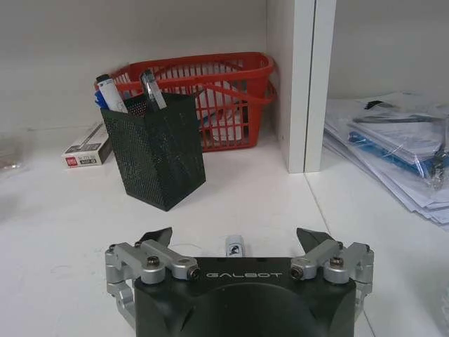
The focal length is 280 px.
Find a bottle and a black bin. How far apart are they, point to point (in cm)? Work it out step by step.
Bottle: pixel (106, 86), depth ≈ 26.4 cm
Black bin: pixel (156, 145), depth ≈ 27.2 cm
Difference across the image ≈ 7.4 cm
Depth difference = 27.2 - 26.4 = 0.8 cm
Total distance = √(difference across the image² + depth difference²) = √(7.4² + 0.8²) = 7.4 cm
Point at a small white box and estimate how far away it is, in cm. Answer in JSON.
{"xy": [91, 149], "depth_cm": 41.1}
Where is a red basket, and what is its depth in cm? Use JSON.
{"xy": [229, 84], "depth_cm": 35.6}
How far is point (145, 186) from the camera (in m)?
0.30
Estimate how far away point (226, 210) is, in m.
0.29
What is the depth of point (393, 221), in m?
0.26
